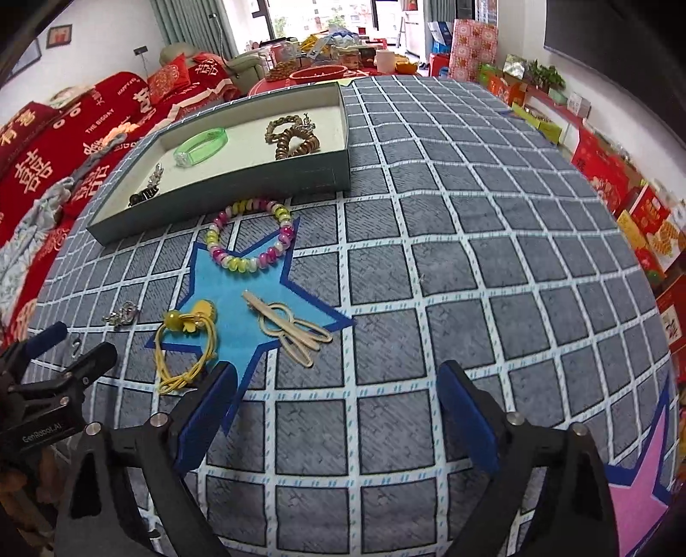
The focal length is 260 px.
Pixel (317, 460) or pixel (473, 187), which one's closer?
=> The closer one is pixel (317, 460).
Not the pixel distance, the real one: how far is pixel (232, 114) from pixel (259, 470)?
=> Approximately 399 millimetres.
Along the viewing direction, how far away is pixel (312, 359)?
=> Roughly 128 millimetres from the viewpoint.
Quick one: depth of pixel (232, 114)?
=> About 288 millimetres.
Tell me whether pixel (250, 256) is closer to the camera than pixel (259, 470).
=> No
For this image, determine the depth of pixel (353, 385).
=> I'd say 119 millimetres.
